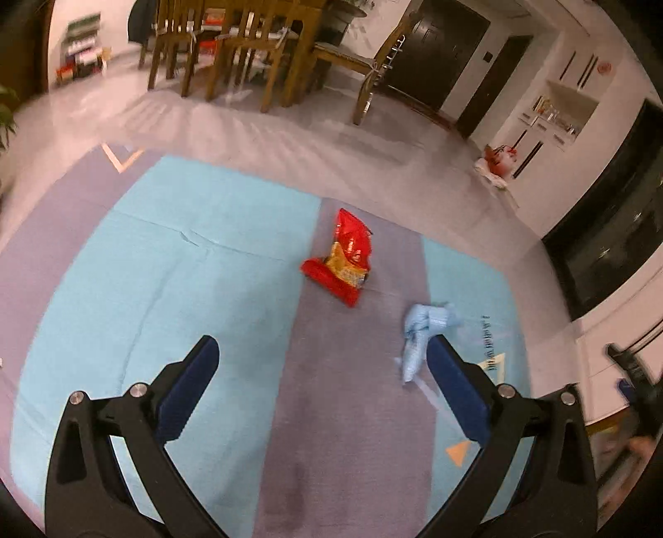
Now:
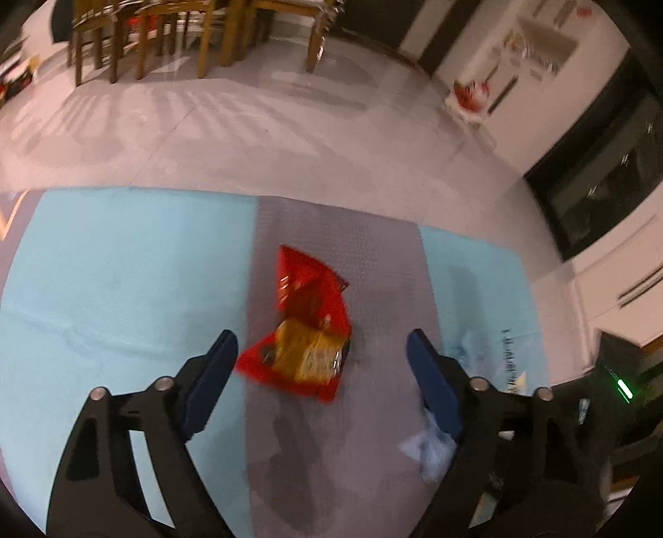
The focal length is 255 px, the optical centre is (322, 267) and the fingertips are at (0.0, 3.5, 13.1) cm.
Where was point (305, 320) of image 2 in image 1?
[345, 252]
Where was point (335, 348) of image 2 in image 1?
[360, 274]
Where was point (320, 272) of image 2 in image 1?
[358, 227]
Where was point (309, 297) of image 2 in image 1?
[349, 241]
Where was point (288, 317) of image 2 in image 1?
[337, 241]
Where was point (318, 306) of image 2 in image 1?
[354, 244]
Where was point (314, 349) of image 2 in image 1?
[348, 269]
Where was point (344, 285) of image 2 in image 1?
[370, 238]
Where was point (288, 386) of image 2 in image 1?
[328, 286]
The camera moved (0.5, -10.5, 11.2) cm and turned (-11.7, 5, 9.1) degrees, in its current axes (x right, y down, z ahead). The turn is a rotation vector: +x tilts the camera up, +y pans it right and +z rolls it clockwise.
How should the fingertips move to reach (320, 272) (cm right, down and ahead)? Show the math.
Match in image 1: (358, 227)
Lens distortion: small
Corrected for the turn = (358, 227) rotated by (11.7, -5, -9.1) degrees = (326, 168)
Shift in y = 168 - 272 = -104 px
Pixels from centre = 168 - 267 = -99 px
Depth = (focal length * move down - pixels from centre * move ahead) / shift = (255 * (-10.5) - (-99) * 11.2) / (-104) = (-2677.5 - (-1108.8)) / (-104) = -1568.7 / (-104) = 15.1 cm
Right of the camera = (x - centre x) * depth / focal length = (320 - 322) * 15.1 / 255 = -0.1 cm
Down from the camera = (y - centre y) * depth / focal length = (272 - 267) * 15.1 / 255 = 0.3 cm
From the fingertips = (right, down, depth) - fingertips = (-0.1, 0.3, 15.1) - (0.0, 3.5, 13.1) = (-0.1, -3.2, 2.0) cm
Between the fingers? no
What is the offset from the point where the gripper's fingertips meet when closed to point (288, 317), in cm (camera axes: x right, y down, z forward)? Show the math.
Match in image 1: (337, 241)
Lens distortion: small
Corrected for the turn = (337, 241) rotated by (11.7, -5, -9.1) degrees = (306, 186)
Shift in y = 186 - 317 = -131 px
Pixels from centre = 186 - 267 = -81 px
Depth = (focal length * move down - pixels from centre * move ahead) / shift = (255 * (-10.5) - (-81) * 11.2) / (-131) = (-2677.5 - (-907.2)) / (-131) = -1770.3 / (-131) = 13.5 cm
Right of the camera = (x - centre x) * depth / focal length = (288 - 322) * 13.5 / 255 = -1.8 cm
Down from the camera = (y - centre y) * depth / focal length = (317 - 267) * 13.5 / 255 = 2.6 cm
From the fingertips = (right, down, depth) - fingertips = (-1.8, 2.6, 13.5) - (0.0, 3.5, 13.1) = (-1.8, -0.9, 0.4) cm
Between the fingers? maybe
